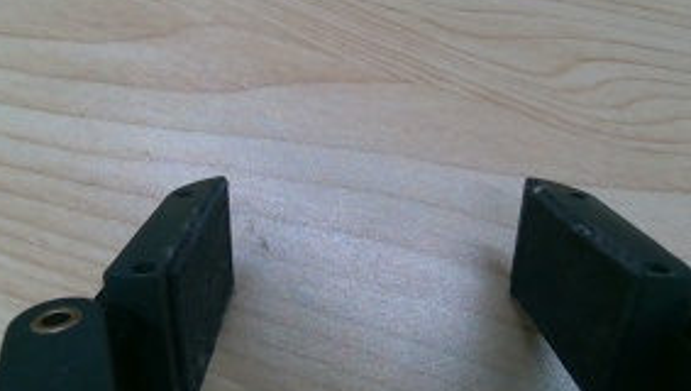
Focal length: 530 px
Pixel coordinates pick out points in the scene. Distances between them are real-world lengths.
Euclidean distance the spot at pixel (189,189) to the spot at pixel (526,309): 7cm.
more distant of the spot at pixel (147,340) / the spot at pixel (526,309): The spot at pixel (526,309).
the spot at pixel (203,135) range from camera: 13cm.
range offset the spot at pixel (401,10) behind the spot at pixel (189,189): 6cm.
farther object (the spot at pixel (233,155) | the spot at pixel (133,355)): The spot at pixel (233,155).
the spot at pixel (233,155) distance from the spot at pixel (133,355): 6cm.
